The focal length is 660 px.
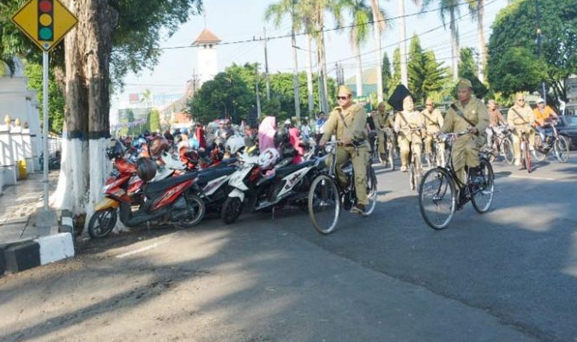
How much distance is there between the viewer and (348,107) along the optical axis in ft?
29.6

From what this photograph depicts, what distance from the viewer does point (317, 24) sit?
4289cm

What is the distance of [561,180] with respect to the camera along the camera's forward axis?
1233cm

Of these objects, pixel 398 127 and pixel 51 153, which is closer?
pixel 398 127

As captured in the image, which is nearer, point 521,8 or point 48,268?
point 48,268

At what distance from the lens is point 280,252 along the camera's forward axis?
287 inches

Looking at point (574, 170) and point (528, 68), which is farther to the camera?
point (528, 68)

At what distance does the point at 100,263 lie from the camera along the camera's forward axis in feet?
24.4

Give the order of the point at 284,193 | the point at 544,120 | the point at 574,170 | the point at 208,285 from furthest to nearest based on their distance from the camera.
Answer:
the point at 544,120 → the point at 574,170 → the point at 284,193 → the point at 208,285

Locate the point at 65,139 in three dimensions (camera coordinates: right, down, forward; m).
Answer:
(-4.01, -0.57, 11.84)

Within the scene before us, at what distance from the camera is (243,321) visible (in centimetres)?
473

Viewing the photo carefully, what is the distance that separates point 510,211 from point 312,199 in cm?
299

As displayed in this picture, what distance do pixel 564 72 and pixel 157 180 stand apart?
142 feet

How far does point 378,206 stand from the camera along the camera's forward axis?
10373 mm

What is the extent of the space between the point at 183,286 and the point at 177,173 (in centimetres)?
461

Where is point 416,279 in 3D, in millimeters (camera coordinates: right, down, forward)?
(1101, 939, 5667)

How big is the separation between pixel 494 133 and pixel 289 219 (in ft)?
34.6

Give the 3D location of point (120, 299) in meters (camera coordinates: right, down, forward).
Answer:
(-1.44, 1.11, 5.66)

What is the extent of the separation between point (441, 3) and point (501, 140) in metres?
29.9

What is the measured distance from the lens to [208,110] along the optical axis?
74.9m

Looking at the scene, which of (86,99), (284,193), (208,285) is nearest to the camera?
(208,285)

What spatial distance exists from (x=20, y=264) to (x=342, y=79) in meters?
70.6

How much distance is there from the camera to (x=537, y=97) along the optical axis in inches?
1736
